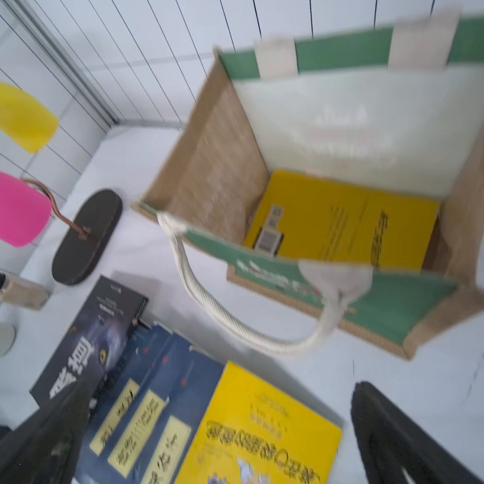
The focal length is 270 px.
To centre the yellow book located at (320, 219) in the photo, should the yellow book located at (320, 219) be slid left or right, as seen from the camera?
left

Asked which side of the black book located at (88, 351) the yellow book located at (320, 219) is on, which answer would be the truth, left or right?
right

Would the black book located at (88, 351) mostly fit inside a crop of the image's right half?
no

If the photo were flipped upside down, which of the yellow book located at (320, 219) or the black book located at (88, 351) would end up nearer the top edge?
the black book

